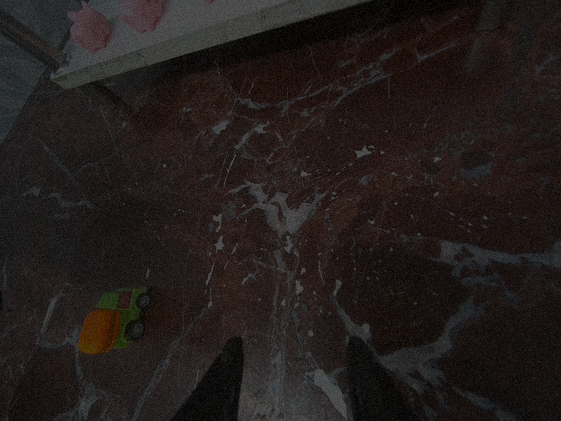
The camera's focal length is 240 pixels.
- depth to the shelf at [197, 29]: 215 mm
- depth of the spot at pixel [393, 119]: 186 mm
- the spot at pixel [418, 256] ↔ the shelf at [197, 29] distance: 250 mm
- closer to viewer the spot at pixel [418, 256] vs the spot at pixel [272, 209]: the spot at pixel [418, 256]
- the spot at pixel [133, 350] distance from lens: 215 mm
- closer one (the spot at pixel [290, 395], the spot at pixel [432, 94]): the spot at pixel [290, 395]
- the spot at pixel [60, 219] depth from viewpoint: 329 mm
